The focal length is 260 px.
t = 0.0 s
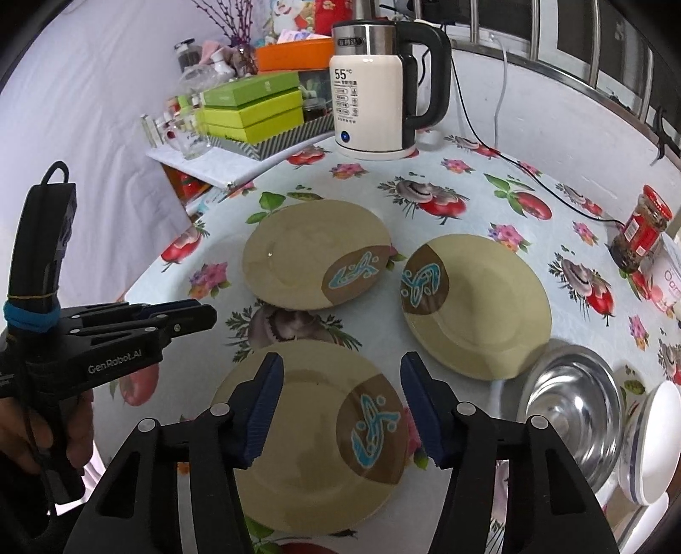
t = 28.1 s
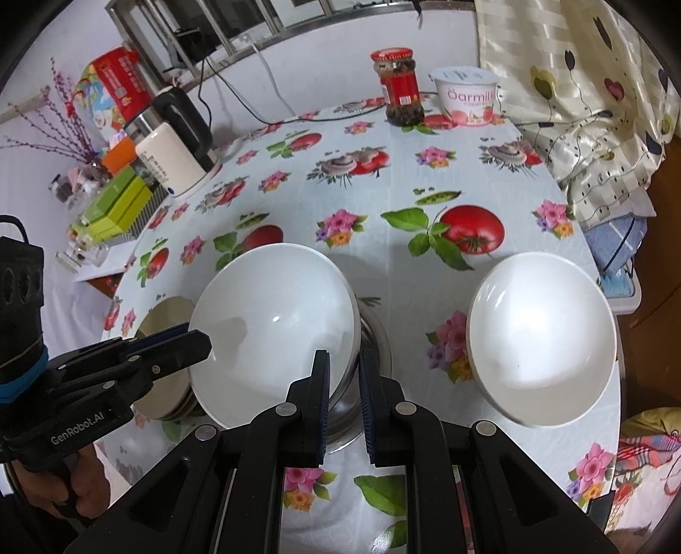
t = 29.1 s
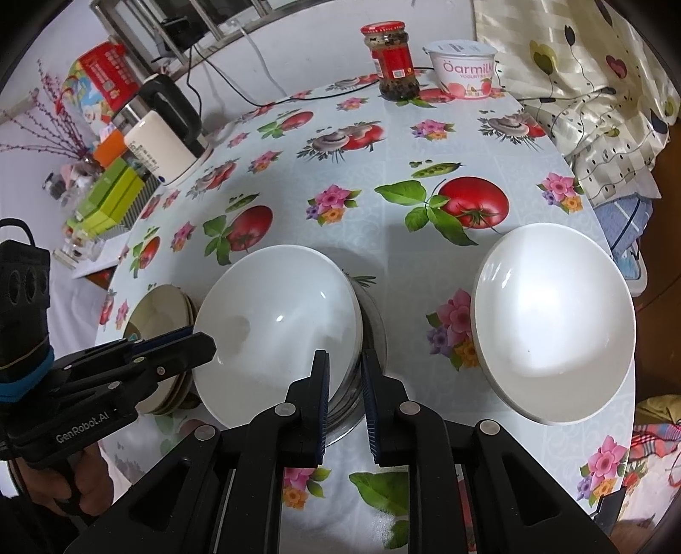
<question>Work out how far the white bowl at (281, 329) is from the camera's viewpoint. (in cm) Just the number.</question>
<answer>17.7</answer>
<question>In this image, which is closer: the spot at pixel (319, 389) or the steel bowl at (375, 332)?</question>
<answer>spot at pixel (319, 389)</answer>
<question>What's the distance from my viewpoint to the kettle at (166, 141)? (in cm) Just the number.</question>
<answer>37.7</answer>
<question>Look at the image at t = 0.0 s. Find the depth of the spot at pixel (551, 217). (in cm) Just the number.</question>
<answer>28.8</answer>
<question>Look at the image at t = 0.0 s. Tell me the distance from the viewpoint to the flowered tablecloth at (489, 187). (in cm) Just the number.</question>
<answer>33.1</answer>
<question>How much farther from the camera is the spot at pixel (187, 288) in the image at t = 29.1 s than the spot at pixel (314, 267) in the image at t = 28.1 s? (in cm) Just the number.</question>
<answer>13.5</answer>
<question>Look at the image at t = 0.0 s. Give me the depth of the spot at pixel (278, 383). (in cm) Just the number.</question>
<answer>10.3</answer>
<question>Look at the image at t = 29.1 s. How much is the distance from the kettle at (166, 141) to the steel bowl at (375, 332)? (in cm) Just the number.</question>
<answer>53.8</answer>
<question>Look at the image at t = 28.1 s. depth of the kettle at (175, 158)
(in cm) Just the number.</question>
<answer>41.3</answer>
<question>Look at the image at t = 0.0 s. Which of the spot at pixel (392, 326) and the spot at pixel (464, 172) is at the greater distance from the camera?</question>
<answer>spot at pixel (464, 172)</answer>
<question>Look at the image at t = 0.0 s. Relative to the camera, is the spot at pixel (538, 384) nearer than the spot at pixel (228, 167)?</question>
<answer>yes</answer>
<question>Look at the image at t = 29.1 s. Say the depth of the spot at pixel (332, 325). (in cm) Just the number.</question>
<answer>15.7</answer>
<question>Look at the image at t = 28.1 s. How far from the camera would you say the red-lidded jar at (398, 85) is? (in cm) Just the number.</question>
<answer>30.1</answer>
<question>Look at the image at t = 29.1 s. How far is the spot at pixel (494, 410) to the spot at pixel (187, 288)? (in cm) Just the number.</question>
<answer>33.7</answer>
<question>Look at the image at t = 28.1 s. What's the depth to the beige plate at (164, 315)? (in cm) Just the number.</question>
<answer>27.6</answer>
